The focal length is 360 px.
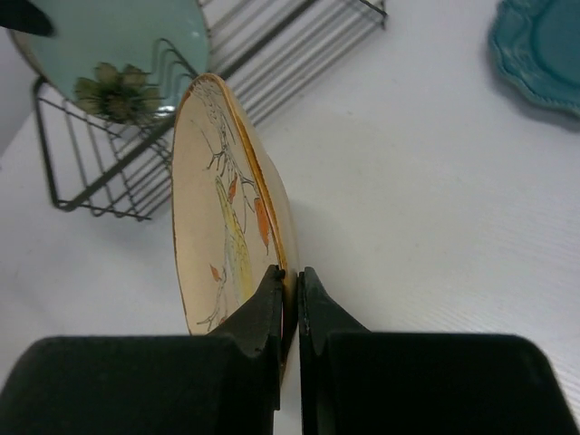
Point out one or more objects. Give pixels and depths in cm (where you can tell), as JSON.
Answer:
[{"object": "cream plate", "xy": [227, 208], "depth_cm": 22.0}, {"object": "dish rack", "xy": [118, 172]}]

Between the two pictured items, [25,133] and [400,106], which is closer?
[400,106]

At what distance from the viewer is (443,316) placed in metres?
0.27

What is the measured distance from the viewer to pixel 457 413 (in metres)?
0.03

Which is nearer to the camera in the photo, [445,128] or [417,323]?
[417,323]

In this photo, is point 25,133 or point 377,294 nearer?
point 377,294

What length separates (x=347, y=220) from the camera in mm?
331

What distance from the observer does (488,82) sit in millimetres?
325

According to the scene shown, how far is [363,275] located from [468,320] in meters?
0.09

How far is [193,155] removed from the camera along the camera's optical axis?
9.81 inches

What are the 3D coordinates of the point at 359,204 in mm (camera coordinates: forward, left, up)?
(332, -60, 14)

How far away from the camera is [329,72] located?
407mm

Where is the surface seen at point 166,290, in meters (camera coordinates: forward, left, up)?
(0.387, 0.139, -0.077)

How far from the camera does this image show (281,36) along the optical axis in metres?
0.46

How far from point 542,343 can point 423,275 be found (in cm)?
8.9

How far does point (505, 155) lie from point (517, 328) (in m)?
0.14

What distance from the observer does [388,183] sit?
1.075 feet

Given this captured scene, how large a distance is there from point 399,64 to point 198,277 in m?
0.29
